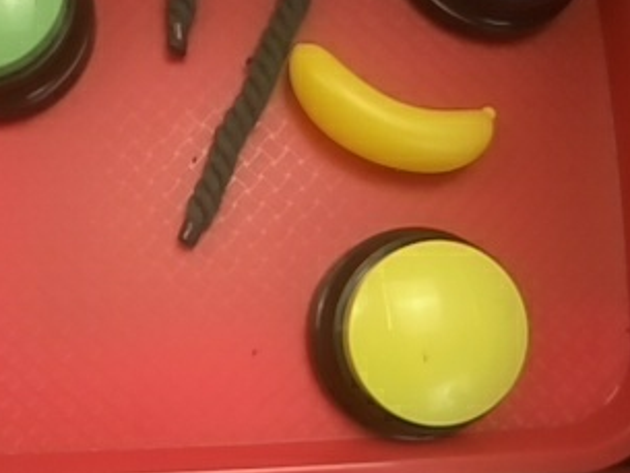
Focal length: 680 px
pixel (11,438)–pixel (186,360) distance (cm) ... 8.2
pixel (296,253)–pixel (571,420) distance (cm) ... 14.2
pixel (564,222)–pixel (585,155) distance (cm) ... 3.2
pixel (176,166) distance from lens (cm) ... 29.7
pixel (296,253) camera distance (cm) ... 30.1
